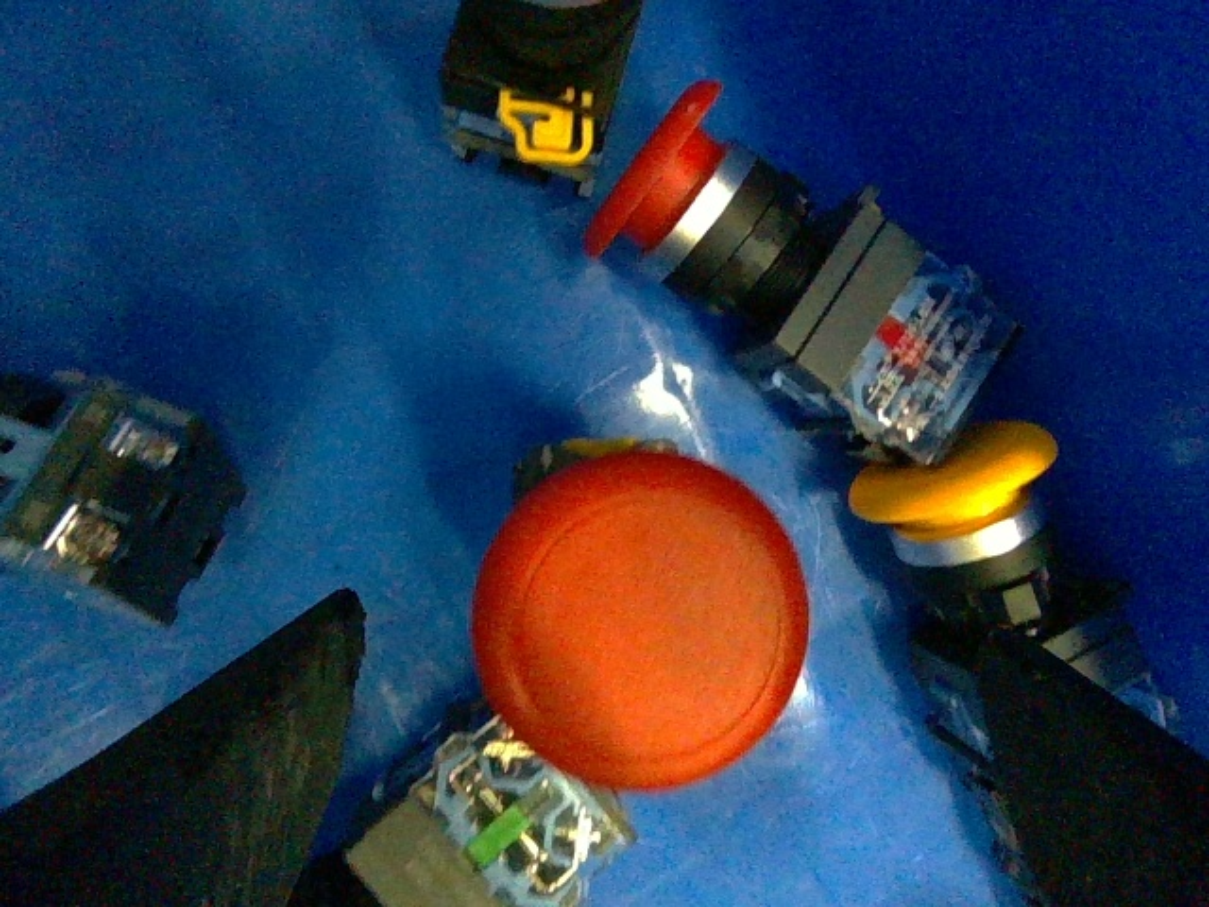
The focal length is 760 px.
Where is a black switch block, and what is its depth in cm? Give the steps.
Position in the image: (529, 87)
Endpoints: (444, 52), (617, 99)
Apparent size = √((617 - 444)² + (99 - 52)²) = 179 px
Actual size ≈ 2.8 cm
Distance = focal length · actual size / apparent size = 760 · 2.8 / 179 = 11.9 cm
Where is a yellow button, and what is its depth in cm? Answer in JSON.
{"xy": [954, 475], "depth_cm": 13.3}
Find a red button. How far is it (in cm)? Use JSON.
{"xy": [641, 615], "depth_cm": 7.9}
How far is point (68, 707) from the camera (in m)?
0.14
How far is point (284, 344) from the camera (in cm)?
14.7
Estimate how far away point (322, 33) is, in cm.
15.0
